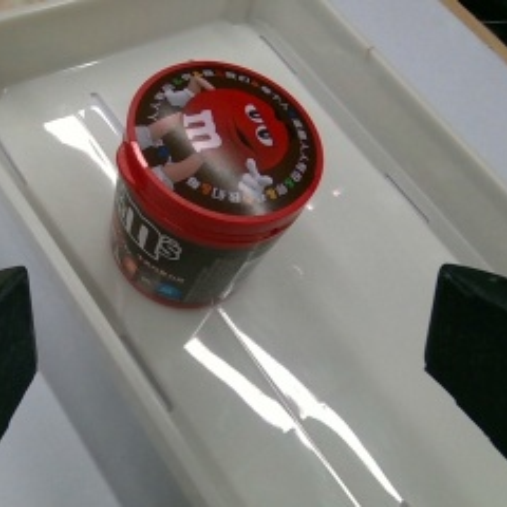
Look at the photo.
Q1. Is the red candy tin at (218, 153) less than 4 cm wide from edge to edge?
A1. no

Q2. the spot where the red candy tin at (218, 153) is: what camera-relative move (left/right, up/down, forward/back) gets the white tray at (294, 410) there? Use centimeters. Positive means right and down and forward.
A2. (-3.5, -9.5, -5.3)

